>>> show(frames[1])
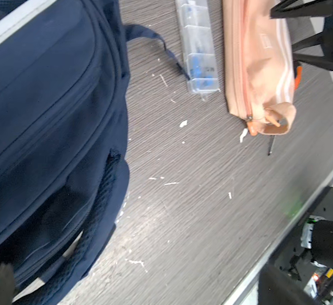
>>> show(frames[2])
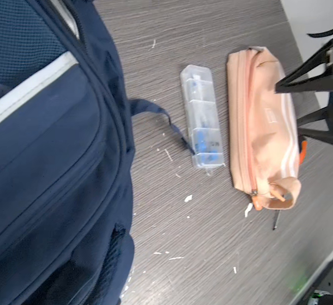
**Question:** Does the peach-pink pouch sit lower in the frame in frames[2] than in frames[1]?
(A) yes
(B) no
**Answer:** A

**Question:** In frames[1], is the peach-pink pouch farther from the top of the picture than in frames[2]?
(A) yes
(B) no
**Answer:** B

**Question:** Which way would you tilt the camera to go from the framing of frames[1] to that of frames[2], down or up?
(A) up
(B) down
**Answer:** A

